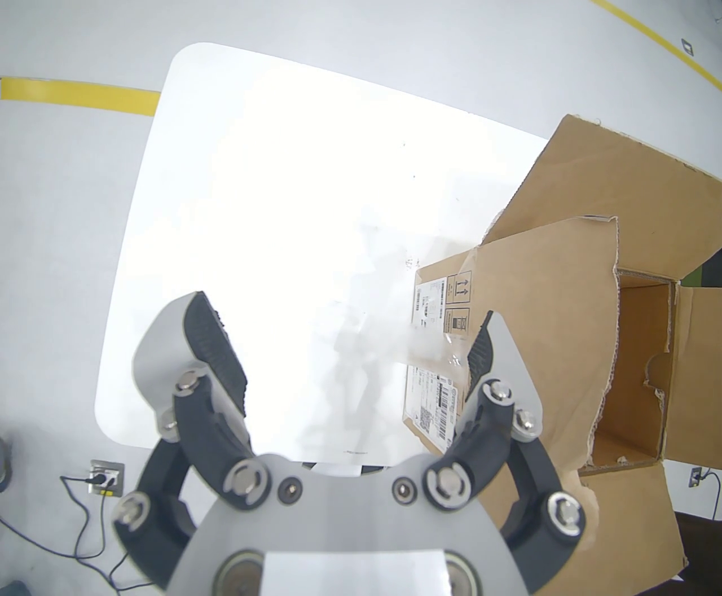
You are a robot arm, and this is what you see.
Give me the range from the camera to point (400,136). I need it in centimeters. Roughly is fine. Just the number. -> 43
I'd like to know the distance between point (310,302) and point (393,354). I need it in centimeters. Roughly is fine. Just the number. -> 15
How far does point (470,316) sit from point (327,443)? I need it in centimeters. Roughly is fine. Just the number. -> 28
Is point (393,354) farther from the camera than point (470,316), or is it the other way around? -> point (393,354)
How far do you reckon point (406,393) is from point (400,136)? I need it in centimeters. Roughly is fine. Just the number. -> 41
For this image, determine the depth of point (310,302). I need it in centimeters. Roughly is fine. Just the number. -> 40
Estimate depth: point (397,286). I need it in centimeters. Roughly is fine. Just the number. -> 42
How far is point (327,443) from me, looking through this camera? I need it in centimeters. Roughly is fine. Just the number. -> 39
